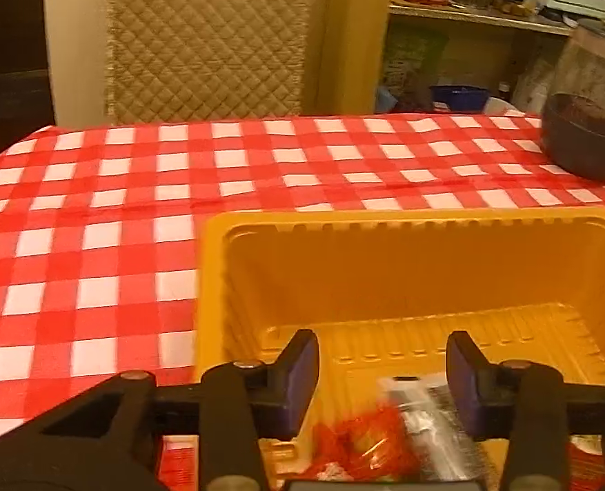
So which is further, the spot at pixel (221, 136) or the spot at pixel (156, 115)? -> The spot at pixel (156, 115).
Give me the direct distance from the spot at pixel (541, 36) to the spot at pixel (323, 122). In cm, please. -> Around 94.1cm.
Please tell me the depth of the spot at pixel (53, 36) as seen from the camera. In cm, please. -> Around 112.2cm.
From this vantage point, how far off is the spot at pixel (541, 36) in cm? -> Around 114.7cm.
How far into the scene is the spot at pixel (323, 122), counting from the camera in cm? -> Around 53.5cm.
